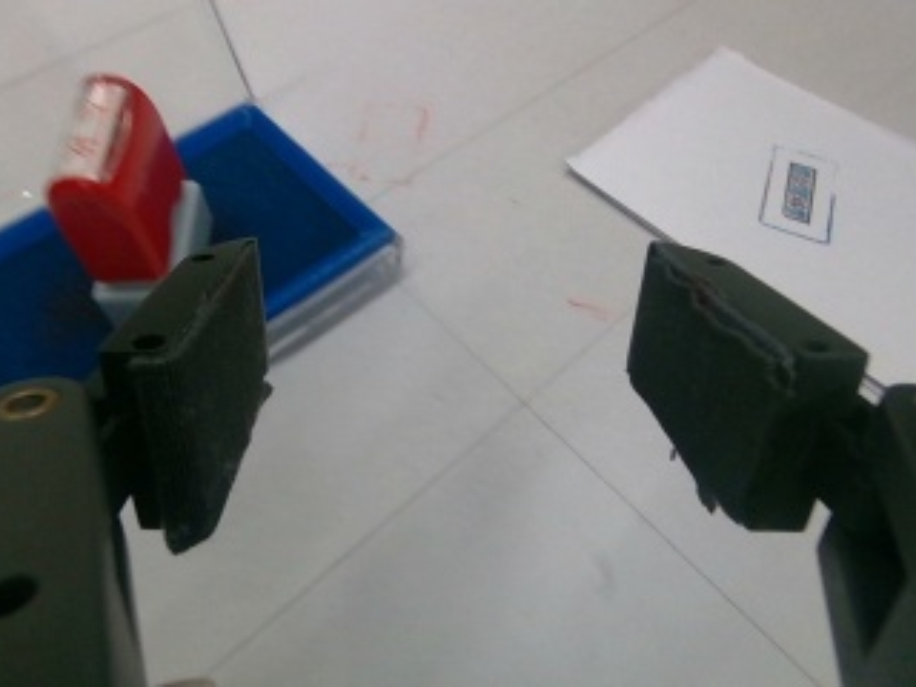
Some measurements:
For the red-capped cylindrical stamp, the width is 3.3 centimetres.
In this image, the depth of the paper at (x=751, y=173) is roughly 23.0 centimetres.
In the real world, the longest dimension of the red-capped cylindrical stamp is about 5.0 centimetres.
